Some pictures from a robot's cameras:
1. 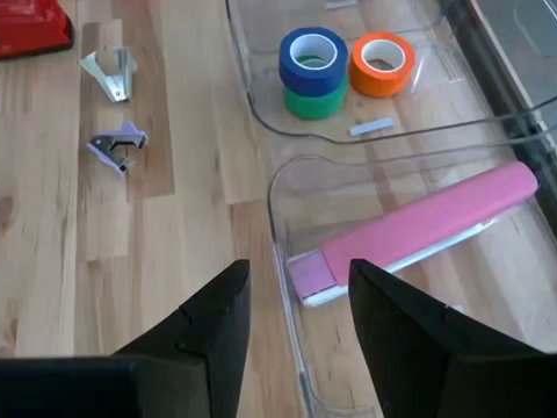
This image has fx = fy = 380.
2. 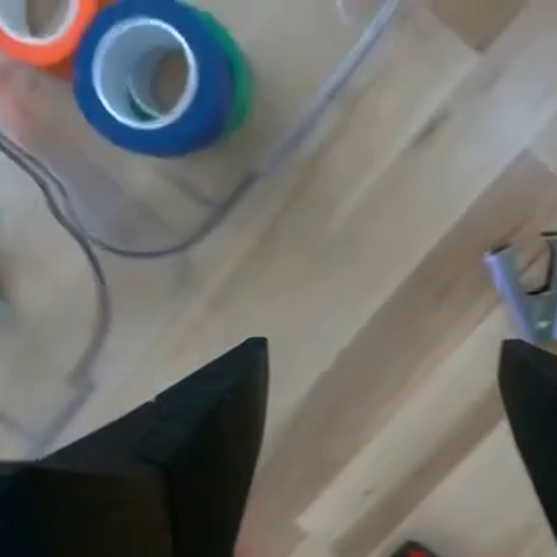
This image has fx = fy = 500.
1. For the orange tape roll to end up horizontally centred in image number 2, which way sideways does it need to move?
right
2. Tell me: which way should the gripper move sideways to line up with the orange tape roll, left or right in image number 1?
right
